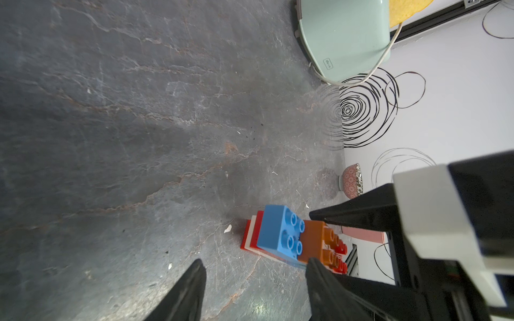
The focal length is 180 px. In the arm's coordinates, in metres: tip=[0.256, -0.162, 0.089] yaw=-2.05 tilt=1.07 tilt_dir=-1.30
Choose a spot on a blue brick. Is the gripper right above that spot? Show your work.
Blue brick: pixel (282, 226)
Going straight down, the gripper lands at: (172, 241)
Error right in the picture ≈ 0.042 m
Error up in the picture ≈ 0.012 m
Picture right, in the arm's axes = (cos(yaw), sin(yaw)) = (cos(-2.05), sin(-2.05)) = (-0.461, -0.887)
Picture up, in the arm's axes = (-sin(yaw), cos(yaw)) = (0.887, -0.461)
Move = error right · picture right + error up · picture up = 0.042 · (-0.461, -0.887) + 0.012 · (0.887, -0.461) = (-0.009, -0.043) m
New position = tip + move = (0.256, -0.162) + (-0.009, -0.043) = (0.247, -0.205) m
Length of the move = √((-0.009)² + (-0.043)²) = 0.044 m
Lined up (within 0.02 m)? 0.044 ≥ 0.02, so no
